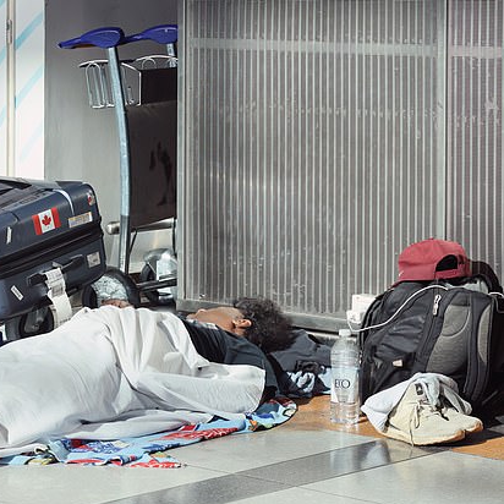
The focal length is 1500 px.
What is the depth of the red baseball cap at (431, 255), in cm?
523.0
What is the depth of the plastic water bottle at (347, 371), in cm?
498.4
